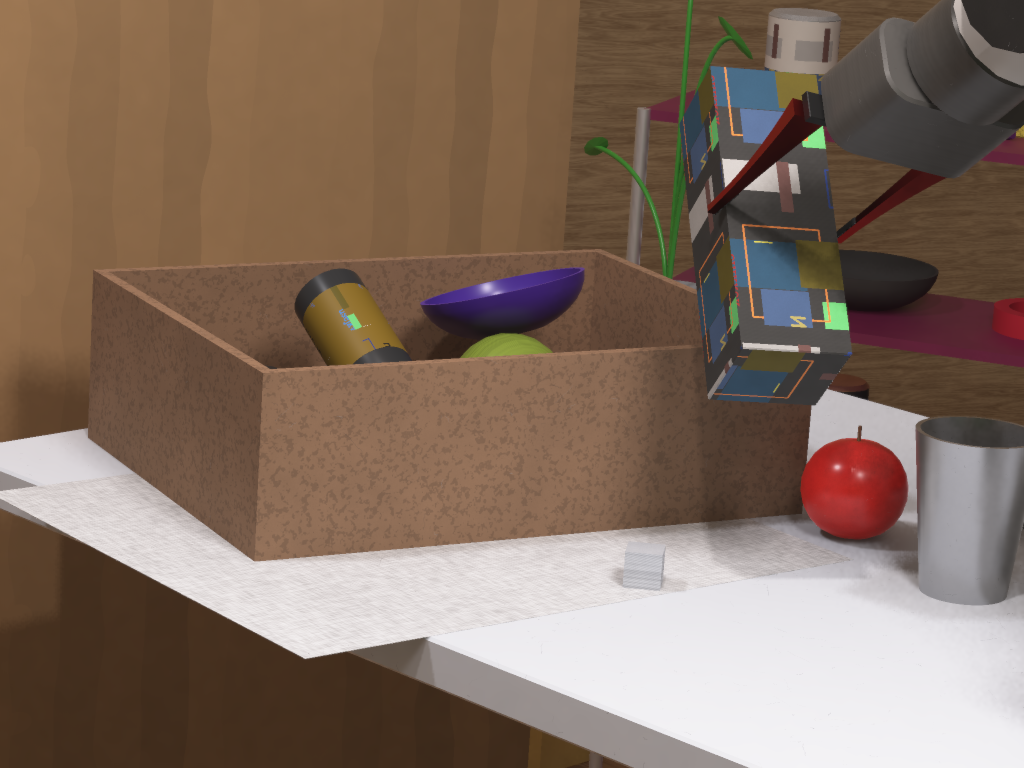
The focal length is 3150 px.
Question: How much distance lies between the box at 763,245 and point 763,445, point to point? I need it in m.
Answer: 0.24 m.

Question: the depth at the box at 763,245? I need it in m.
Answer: 1.90 m.

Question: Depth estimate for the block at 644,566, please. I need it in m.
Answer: 1.94 m.

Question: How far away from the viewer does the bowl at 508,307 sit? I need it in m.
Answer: 2.17 m.

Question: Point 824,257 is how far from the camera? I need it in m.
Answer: 1.90 m.

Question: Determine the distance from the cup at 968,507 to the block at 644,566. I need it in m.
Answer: 0.20 m.

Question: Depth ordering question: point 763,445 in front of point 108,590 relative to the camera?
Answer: Yes.

